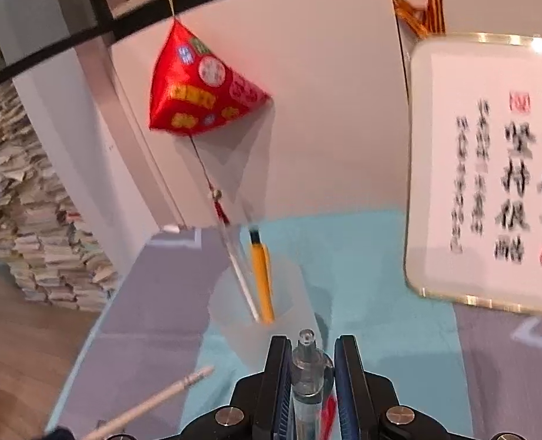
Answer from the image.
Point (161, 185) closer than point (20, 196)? yes
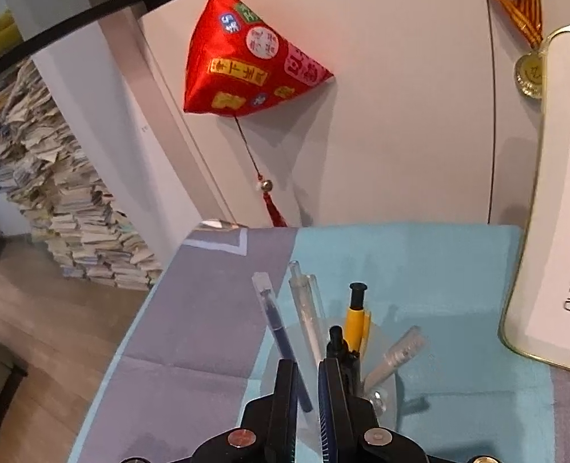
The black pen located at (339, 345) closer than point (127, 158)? yes
